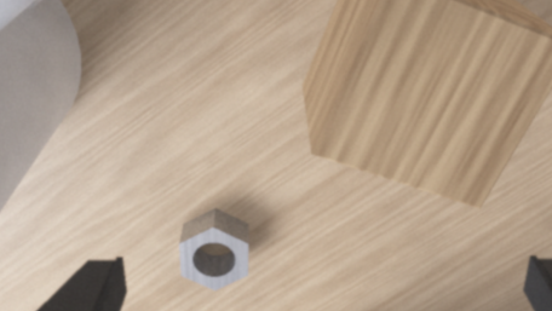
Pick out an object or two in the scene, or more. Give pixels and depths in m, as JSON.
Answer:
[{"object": "nut", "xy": [210, 264], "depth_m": 0.254}, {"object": "cube", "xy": [427, 75], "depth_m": 0.166}]

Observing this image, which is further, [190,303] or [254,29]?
[190,303]

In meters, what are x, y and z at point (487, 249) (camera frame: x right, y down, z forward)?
(0.087, 0.039, 0.260)

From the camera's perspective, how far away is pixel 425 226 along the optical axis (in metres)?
0.25

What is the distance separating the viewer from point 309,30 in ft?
0.71

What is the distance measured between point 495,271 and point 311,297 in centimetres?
7.8

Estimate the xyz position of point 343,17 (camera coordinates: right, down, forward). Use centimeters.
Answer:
(2.1, -4.2, 19.3)

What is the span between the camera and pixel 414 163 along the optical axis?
17.9cm

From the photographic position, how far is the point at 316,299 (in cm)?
27.1

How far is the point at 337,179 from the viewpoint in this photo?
0.24 metres

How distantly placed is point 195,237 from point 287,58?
0.245ft

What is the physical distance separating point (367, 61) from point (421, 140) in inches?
1.13

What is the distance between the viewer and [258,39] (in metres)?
0.22

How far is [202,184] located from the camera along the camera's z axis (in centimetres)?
24.4

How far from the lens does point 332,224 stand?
0.25m
